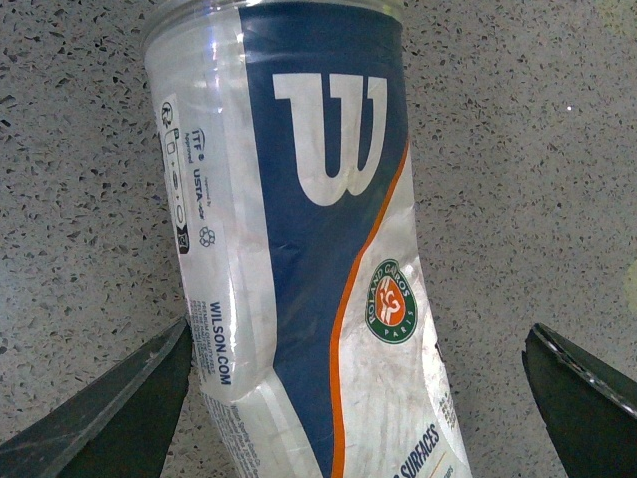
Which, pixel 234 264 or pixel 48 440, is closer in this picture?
pixel 48 440

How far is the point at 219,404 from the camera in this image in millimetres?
92

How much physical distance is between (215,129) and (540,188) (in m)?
0.182

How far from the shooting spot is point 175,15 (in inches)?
3.21

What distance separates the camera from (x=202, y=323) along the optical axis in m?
0.090

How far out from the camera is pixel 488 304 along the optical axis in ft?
0.652

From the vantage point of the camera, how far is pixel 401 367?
4.59 inches

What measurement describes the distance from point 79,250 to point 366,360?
0.107 meters

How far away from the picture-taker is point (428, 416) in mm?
121

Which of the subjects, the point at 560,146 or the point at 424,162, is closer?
the point at 424,162

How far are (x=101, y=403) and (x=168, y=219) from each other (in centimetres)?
9.0

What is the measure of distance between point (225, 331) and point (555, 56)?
0.702 ft

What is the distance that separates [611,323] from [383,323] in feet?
0.627

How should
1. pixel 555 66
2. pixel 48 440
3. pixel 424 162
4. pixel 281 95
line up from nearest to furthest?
pixel 48 440, pixel 281 95, pixel 424 162, pixel 555 66

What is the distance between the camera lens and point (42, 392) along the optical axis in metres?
0.139

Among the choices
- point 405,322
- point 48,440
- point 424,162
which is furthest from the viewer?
point 424,162

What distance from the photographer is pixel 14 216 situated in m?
0.133

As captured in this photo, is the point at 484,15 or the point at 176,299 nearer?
the point at 176,299

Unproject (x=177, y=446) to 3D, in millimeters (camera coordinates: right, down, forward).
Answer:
(-56, 82, 155)

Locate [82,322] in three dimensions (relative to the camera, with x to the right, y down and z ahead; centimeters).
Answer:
(-8.5, 3.0, 14.2)

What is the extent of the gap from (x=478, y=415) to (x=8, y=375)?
20.4 cm

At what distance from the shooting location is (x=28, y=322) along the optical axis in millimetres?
136

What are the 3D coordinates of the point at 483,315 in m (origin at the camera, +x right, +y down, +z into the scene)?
(0.083, 0.038, 0.198)
